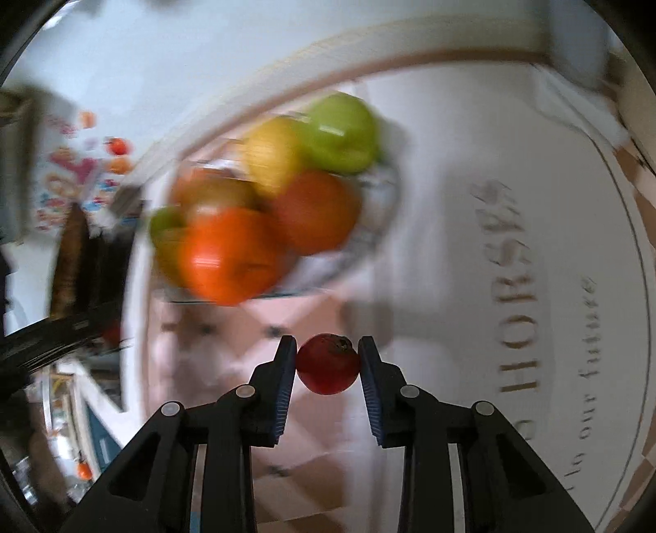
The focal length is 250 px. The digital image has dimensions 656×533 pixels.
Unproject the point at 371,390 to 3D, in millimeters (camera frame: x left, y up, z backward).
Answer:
(-17, -42, -86)

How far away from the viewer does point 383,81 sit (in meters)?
0.21

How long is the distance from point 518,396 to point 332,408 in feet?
0.41

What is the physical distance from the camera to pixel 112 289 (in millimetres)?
369

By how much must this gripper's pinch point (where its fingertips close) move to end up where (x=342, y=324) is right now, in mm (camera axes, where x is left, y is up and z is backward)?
(-10, 5, -40)

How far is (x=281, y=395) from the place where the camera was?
79mm

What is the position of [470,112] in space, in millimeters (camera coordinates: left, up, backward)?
(-126, 146, -160)

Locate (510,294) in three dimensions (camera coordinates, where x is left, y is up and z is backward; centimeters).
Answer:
(-11.4, -1.0, -12.6)

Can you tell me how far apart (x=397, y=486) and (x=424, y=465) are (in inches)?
5.04

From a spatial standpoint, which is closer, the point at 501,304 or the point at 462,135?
the point at 501,304

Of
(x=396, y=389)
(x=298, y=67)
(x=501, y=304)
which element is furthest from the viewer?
(x=298, y=67)

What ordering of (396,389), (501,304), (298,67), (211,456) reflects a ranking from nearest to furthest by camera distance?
(211,456), (396,389), (501,304), (298,67)

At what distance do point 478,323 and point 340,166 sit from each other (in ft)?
0.41

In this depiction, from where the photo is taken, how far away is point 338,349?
0.11 m

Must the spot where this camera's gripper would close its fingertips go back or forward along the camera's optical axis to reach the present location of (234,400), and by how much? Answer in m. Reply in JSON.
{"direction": "back", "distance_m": 0.061}

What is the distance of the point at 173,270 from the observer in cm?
18.9

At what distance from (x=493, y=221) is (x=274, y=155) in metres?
0.16

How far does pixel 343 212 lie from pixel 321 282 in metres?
0.05

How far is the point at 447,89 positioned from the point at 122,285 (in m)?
0.55

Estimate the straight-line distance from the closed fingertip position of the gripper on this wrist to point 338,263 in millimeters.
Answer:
56

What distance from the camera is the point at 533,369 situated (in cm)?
10.8

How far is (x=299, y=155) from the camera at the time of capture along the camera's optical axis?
0.533ft

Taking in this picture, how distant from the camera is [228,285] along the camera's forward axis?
0.442ft

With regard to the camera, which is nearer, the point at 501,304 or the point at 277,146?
the point at 501,304

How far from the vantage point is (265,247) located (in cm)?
13.9

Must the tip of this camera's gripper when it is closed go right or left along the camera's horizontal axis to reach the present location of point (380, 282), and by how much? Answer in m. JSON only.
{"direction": "right", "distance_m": 0.035}

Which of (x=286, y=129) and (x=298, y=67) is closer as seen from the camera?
(x=286, y=129)
